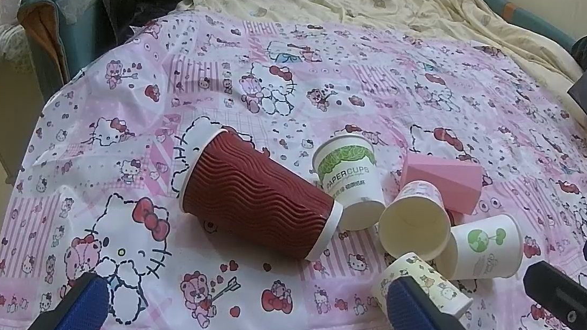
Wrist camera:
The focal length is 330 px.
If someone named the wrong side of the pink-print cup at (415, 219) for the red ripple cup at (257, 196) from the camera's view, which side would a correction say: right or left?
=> Left.
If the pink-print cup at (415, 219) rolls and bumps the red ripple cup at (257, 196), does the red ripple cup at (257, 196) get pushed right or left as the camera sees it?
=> Left.
